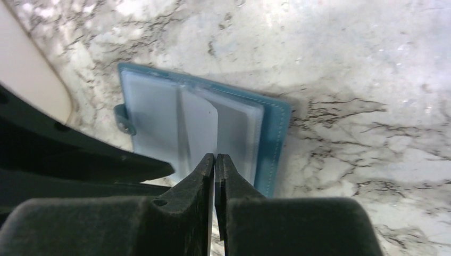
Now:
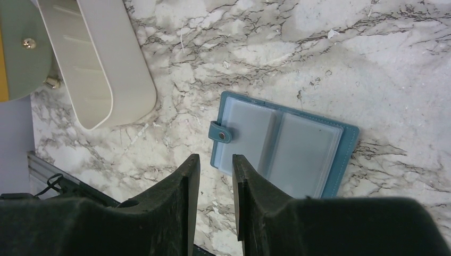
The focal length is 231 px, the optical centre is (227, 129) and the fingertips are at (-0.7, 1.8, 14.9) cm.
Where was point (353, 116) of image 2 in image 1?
[292, 64]
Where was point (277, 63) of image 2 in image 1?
[169, 8]
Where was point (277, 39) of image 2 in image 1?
out of view
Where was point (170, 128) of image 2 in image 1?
[97, 130]
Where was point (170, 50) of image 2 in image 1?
[57, 30]
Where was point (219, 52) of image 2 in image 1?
[103, 15]
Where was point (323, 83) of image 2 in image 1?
[236, 21]
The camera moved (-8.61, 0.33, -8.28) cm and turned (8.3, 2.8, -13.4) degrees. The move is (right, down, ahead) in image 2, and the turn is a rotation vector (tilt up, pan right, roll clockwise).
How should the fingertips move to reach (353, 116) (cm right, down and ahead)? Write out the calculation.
Same point in image 1: (292, 64)
Lens distortion: small
With the camera's turn undone = (292, 64) rotated by (-8.3, -2.8, 13.4) degrees = (288, 114)
Parallax in x = 288 - 353 = -65 px
Pixels from centre = 288 - 227 = 61 px
Depth = (focal length × move right - pixels from centre × move ahead) / parallax = (231 × (-8.61) - 61 × (-8.28)) / (-65) = (-1988.91 - (-505.08)) / (-65) = -1483.83 / (-65) = 22.8 cm
Right of the camera ≈ 12.6 cm
Down from the camera ≈ -1.3 cm
From the fingertips = (right, down, depth) - fingertips = (12.6, -1.3, 22.8) - (-0.7, 1.8, 14.9) = (13.3, -3.1, 7.9) cm
If I closed now, would that point be between the fingertips? no
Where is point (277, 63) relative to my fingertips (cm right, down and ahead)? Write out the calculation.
Same point in image 1: (169, 8)
Lens distortion: small
With the camera's turn undone = (169, 8) rotated by (-8.3, -2.8, 13.4) degrees = (186, 36)
Parallax in x = 186 - 277 = -91 px
Pixels from centre = 186 - 227 = -41 px
Depth = (focal length × move right - pixels from centre × move ahead) / parallax = (231 × (-8.61) - (-41) × (-8.28)) / (-91) = (-1988.91 - 339.48) / (-91) = -2328.39 / (-91) = 25.6 cm
Right of the camera = (x - centre x) × depth / focal length = (277 - 227) × 25.6 / 231 = 5.5 cm
Down from the camera = (y - centre y) × depth / focal length = (63 - 129) × 25.6 / 231 = -7.3 cm
From the fingertips = (right, down, depth) - fingertips = (5.5, -7.3, 25.6) - (-0.7, 1.8, 14.9) = (6.2, -9.1, 10.7) cm
If I closed now, would that point be between the fingertips? no
